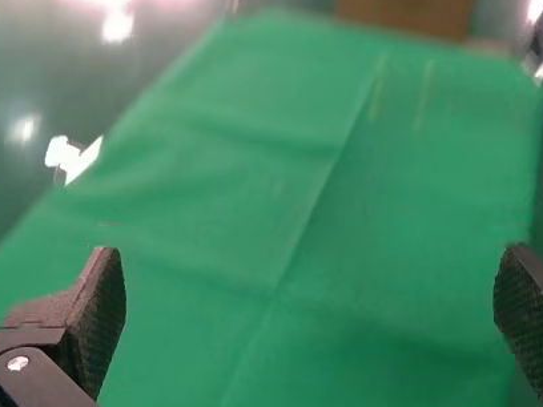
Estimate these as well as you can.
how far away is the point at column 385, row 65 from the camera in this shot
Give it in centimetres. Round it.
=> 102 cm
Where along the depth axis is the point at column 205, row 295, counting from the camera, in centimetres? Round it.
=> 65 cm
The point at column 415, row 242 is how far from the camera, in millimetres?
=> 724 mm
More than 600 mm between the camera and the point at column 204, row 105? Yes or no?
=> yes
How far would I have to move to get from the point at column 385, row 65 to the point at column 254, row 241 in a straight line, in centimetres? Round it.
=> 47 cm
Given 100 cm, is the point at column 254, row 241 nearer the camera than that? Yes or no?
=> yes
